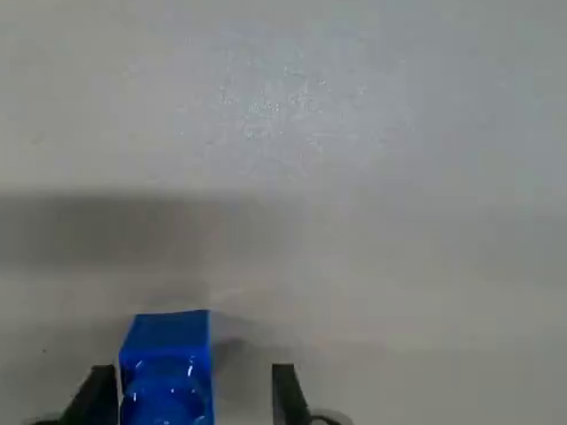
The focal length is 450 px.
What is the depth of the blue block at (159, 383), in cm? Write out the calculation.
Physical size ≈ 2.9 cm
Edges: (121, 384), (212, 382)
Size in the image = √((212 − 121)² + (384 − 382)²) = 91 px
Distance = focal length × physical size / size in the image = 450 × 2.9 / 91 = 14.3 cm
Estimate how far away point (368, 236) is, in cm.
18.1
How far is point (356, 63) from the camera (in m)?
0.171
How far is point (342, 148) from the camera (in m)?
0.176
